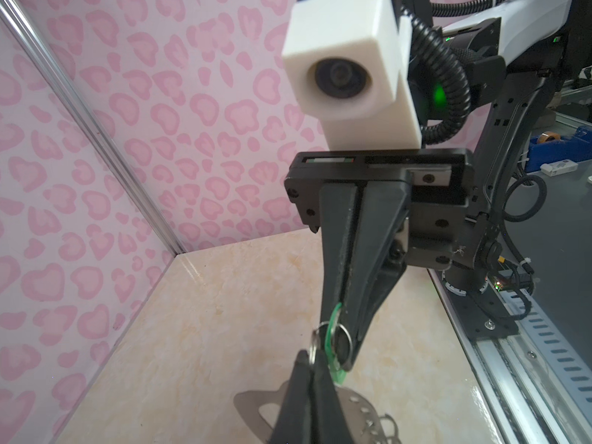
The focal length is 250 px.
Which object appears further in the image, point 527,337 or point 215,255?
point 215,255

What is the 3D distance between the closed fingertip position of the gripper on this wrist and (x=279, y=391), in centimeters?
37.2

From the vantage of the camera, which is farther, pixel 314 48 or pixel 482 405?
pixel 482 405

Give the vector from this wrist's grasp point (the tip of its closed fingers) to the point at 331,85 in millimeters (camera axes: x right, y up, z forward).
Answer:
(8, 94, -10)

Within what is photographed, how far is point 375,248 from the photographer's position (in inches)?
4.39

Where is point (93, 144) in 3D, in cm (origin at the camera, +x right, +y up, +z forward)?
(-52.2, 18.7, 67.0)

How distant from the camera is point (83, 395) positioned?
529mm

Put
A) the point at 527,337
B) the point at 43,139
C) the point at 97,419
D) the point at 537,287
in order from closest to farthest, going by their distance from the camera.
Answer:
the point at 527,337
the point at 537,287
the point at 97,419
the point at 43,139

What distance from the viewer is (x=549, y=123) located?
72.3cm

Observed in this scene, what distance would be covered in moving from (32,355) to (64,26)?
0.637 metres

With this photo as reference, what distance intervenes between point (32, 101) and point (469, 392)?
953 millimetres

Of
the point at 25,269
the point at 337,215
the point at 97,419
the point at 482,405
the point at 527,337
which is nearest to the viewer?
the point at 337,215

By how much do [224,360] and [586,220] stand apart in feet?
2.440

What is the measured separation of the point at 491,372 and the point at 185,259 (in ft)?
2.539

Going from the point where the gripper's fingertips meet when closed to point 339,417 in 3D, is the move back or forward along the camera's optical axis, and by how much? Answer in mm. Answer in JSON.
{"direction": "back", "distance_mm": 31}

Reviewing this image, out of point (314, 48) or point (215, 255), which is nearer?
point (314, 48)

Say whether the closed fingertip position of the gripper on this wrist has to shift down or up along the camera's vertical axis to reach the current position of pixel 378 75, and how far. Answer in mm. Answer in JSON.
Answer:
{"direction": "up", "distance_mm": 92}

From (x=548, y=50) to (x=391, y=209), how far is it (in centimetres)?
30.8

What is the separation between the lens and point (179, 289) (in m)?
0.691

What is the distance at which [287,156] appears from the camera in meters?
0.692

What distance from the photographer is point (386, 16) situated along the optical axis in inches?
2.78

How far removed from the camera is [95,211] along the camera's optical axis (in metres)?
0.645

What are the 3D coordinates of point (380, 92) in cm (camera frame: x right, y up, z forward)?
(2.7, 3.9, 7.9)

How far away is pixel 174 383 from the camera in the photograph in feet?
1.558

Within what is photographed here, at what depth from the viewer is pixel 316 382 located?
7.5 cm

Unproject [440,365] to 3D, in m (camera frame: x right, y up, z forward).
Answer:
(0.214, -0.198, 0.357)

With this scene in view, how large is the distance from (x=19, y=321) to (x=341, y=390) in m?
0.584
